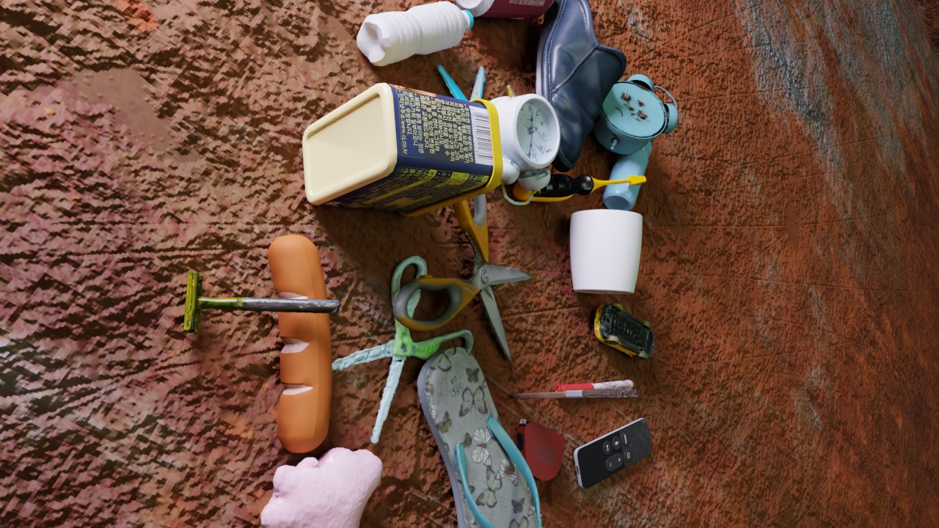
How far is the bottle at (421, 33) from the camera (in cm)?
64.1
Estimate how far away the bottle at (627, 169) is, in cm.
86.6
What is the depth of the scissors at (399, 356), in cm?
59.6
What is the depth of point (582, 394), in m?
0.631
